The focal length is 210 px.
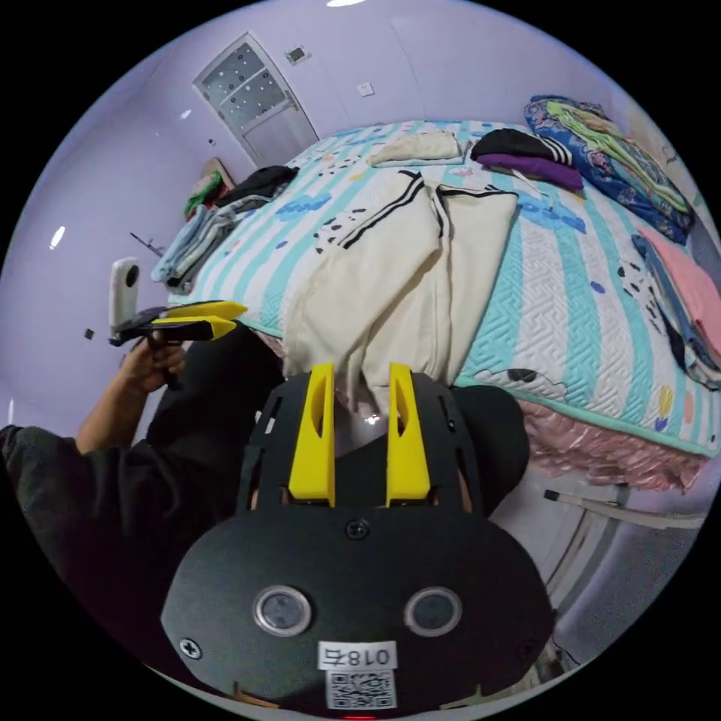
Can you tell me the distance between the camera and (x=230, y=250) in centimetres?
57.3

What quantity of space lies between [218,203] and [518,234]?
1196 millimetres

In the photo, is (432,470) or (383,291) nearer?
(432,470)

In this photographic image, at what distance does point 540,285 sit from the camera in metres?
0.230

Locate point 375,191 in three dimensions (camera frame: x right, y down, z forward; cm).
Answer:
(3.5, -46.8, 44.9)

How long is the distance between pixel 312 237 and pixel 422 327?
358 mm

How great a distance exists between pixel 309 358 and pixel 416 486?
0.326 metres

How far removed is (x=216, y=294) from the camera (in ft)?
1.644

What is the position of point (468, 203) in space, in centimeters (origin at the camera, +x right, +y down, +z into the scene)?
(20.6, -31.9, 30.9)

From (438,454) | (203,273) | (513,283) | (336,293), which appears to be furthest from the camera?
(203,273)

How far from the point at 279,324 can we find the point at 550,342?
44.4 centimetres

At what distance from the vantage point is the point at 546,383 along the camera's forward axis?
21.1 centimetres

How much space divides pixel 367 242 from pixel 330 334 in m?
0.178

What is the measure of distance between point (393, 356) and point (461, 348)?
0.093 m

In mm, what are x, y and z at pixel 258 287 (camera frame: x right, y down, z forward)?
(-235, -182, 426)

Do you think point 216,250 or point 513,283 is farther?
point 216,250

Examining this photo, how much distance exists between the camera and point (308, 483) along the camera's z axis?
6.1 cm

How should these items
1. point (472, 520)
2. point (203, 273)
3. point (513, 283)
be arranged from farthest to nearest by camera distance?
point (203, 273)
point (513, 283)
point (472, 520)

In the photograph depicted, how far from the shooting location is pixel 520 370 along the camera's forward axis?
227 mm

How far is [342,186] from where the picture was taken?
1.713 ft

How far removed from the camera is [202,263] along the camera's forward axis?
1.997ft

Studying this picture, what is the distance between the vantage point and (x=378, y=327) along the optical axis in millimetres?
301

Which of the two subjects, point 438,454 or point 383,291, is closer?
point 438,454
